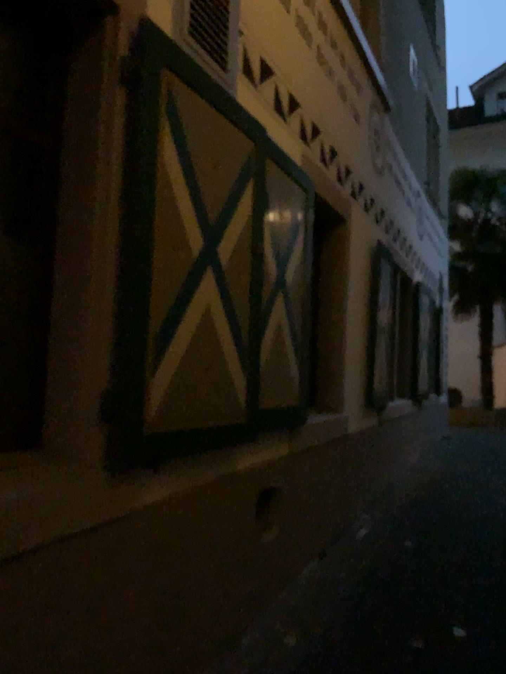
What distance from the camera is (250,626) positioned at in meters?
2.81

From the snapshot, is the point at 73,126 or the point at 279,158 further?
the point at 279,158

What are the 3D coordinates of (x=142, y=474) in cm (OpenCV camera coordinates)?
(-39, 51, 201)

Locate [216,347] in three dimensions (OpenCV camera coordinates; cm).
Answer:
(-15, 7, 234)

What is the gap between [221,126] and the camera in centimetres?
237

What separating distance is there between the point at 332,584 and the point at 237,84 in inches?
110

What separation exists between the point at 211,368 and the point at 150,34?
1.25m

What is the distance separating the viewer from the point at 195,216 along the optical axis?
7.20 ft

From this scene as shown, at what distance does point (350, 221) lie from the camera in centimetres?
457

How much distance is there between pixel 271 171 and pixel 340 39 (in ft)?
7.31

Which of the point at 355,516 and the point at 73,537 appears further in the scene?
the point at 355,516

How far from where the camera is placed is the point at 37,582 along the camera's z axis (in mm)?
1551

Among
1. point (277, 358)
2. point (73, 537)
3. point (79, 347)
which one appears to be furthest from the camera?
point (277, 358)

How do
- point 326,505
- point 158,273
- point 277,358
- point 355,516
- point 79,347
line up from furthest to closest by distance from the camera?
point 355,516 > point 326,505 > point 277,358 > point 158,273 > point 79,347

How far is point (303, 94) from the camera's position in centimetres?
357

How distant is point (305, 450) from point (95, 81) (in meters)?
2.51

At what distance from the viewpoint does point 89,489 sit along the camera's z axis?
1.74 meters

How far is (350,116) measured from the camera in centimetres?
475

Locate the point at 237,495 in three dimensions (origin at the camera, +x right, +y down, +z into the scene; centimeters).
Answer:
(-7, 80, 272)

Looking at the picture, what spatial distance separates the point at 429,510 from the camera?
4879 millimetres

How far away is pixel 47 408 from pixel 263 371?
46.9 inches

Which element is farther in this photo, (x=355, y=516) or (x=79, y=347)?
(x=355, y=516)

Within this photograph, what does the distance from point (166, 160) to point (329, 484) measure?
2.80 m
